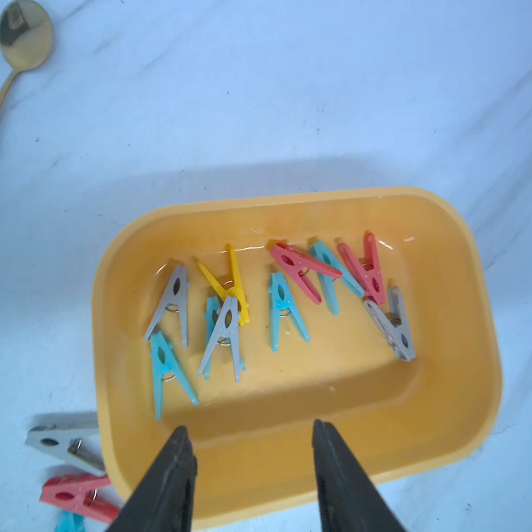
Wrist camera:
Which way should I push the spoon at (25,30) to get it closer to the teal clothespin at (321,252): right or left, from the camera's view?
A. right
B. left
A.
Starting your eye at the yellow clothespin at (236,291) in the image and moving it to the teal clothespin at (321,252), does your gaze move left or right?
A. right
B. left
A.
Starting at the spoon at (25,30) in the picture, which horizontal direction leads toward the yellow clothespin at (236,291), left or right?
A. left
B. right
B.
